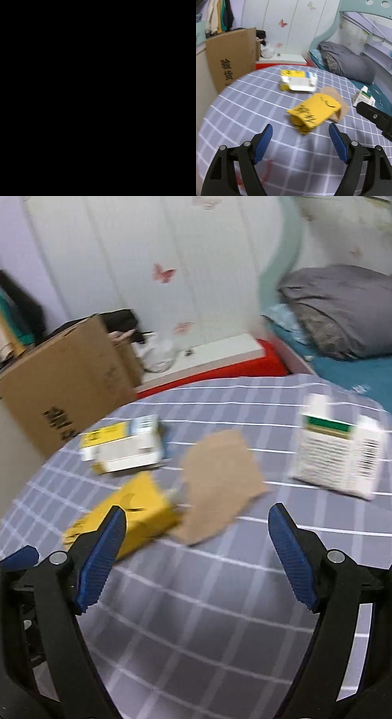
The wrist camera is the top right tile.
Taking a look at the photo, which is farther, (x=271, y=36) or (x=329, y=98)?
(x=271, y=36)

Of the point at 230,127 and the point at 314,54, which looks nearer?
the point at 230,127

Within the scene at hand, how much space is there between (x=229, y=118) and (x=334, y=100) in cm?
21.8

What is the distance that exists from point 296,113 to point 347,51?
57.28 inches

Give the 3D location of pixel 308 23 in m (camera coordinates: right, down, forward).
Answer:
(0.192, -1.094, 1.017)

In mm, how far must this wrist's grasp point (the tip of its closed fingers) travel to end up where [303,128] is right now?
35

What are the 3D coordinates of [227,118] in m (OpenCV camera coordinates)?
(-0.139, 0.041, 0.153)

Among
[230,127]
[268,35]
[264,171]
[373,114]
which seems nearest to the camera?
[373,114]

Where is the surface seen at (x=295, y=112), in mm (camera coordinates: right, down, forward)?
(3, 24, 148)

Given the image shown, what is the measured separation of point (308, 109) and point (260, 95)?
0.410 feet

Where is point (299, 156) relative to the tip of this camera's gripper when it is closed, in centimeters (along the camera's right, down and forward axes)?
(-0.1, 5.7, 0.0)

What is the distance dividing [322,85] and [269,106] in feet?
0.58

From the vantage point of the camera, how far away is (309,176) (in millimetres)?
104

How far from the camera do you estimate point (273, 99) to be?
0.689ft

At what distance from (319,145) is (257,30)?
130.3cm

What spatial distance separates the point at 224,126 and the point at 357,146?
210 mm

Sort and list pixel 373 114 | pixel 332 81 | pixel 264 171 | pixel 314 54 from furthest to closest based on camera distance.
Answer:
pixel 314 54
pixel 332 81
pixel 264 171
pixel 373 114

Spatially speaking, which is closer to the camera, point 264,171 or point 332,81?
point 264,171

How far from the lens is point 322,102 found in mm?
164

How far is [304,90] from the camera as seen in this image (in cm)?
23.3

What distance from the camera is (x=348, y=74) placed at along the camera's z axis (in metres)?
0.93

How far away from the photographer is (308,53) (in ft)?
4.54

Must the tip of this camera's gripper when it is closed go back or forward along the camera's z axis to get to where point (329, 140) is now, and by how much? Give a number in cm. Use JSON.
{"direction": "forward", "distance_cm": 2.7}

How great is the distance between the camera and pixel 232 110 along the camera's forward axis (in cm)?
16.8

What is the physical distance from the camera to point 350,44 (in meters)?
1.27

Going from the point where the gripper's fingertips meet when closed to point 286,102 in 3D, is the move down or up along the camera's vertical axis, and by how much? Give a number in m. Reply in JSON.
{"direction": "up", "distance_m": 0.029}

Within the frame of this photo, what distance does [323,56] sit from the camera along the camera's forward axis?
108.7cm
